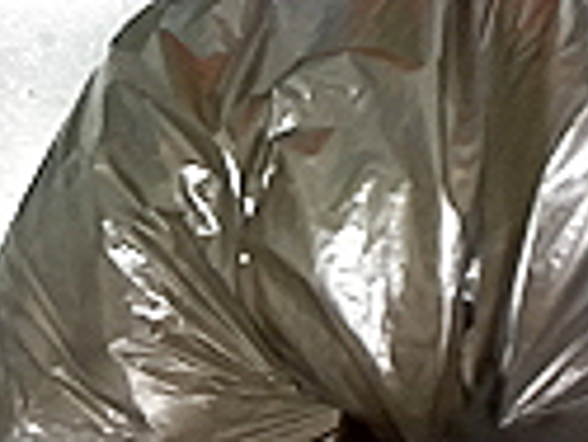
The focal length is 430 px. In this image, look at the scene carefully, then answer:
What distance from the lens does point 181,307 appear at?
13.5cm

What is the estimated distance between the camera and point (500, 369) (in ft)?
0.399

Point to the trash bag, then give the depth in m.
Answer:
(355,246), 0.118 m

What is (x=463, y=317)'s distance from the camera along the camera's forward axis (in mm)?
119

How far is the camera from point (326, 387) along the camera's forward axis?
0.128 metres

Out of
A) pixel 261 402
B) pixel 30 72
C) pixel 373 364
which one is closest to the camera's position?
pixel 373 364

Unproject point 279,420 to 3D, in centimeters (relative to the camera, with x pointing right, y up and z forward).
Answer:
(-0.5, -6.6, 14.1)

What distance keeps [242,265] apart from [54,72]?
653 millimetres

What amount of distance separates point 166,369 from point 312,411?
4.9 centimetres

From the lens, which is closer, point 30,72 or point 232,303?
point 232,303

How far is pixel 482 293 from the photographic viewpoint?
0.391 ft

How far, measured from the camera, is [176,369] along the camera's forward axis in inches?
5.39

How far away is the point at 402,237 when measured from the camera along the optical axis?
0.116 metres

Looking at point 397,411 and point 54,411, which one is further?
point 54,411

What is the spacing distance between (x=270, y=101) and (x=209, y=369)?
3.38 inches

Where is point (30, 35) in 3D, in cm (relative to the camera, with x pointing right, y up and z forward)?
(-37.3, 26.4, 62.5)

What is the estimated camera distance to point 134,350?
136mm

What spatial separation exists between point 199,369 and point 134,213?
0.174 feet
